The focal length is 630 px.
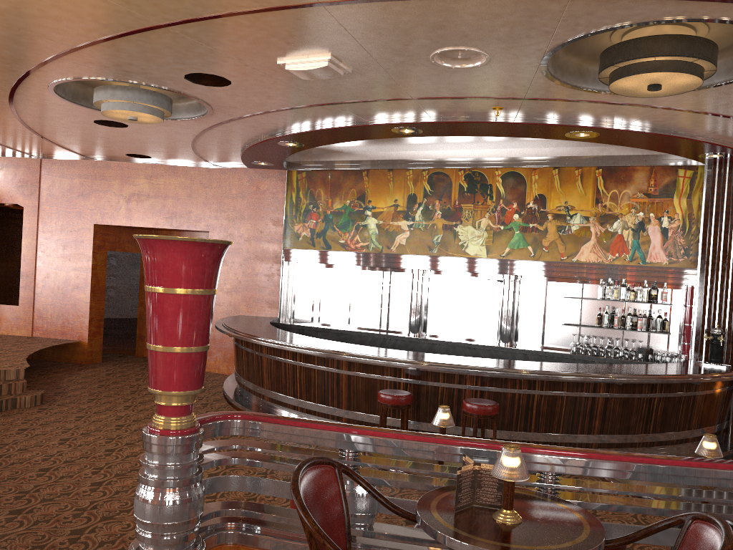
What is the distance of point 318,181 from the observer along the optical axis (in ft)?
34.5

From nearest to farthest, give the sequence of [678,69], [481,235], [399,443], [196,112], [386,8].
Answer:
1. [399,443]
2. [386,8]
3. [678,69]
4. [196,112]
5. [481,235]

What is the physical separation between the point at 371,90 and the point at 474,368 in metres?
2.87

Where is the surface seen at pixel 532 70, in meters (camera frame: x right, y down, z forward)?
(1.32, -1.69, 5.05)

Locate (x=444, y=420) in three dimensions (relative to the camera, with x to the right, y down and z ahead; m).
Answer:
(0.43, 0.75, 3.49)

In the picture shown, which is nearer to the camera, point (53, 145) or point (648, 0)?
point (648, 0)

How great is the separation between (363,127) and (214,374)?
5.62 metres

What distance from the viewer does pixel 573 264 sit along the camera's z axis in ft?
28.8

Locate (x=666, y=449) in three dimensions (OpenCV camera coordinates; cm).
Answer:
(330, 182, 700)

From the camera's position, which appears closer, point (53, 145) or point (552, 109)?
point (552, 109)

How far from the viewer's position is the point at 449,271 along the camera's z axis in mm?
9758

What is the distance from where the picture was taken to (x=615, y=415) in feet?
21.8

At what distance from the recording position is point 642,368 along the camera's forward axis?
700 cm

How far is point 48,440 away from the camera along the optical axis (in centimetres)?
650

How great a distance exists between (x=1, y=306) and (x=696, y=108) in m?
11.2

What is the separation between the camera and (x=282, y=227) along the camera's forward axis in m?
10.7

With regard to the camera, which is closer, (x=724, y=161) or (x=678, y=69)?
(x=678, y=69)

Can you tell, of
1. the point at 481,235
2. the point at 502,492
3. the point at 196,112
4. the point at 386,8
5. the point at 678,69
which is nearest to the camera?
the point at 502,492

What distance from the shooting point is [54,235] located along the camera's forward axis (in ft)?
36.7

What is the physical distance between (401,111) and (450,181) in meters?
3.12

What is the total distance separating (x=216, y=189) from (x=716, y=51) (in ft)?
27.3

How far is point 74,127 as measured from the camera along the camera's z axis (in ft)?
27.9

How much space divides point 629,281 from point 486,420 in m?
3.37
